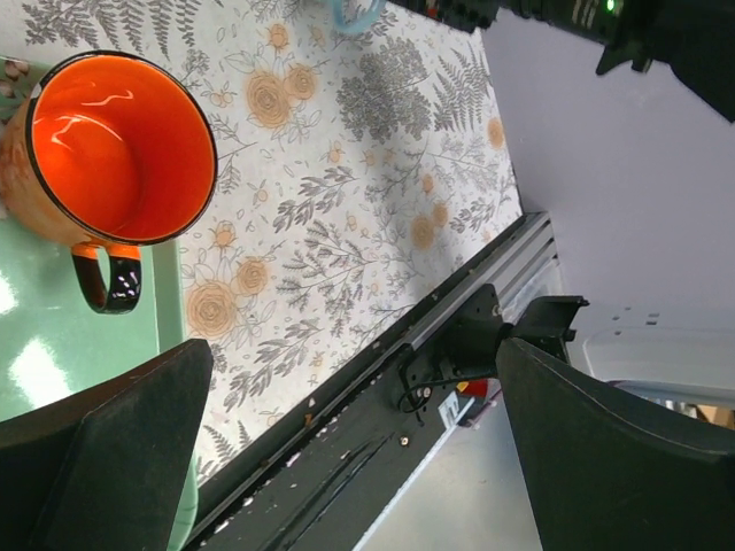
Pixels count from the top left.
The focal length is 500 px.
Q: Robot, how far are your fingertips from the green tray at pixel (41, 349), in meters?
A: Approximately 0.220 meters.
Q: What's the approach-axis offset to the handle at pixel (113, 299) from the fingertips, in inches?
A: Close to 2.5 inches.
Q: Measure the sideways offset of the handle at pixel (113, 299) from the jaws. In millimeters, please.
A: It's 118 millimeters left.
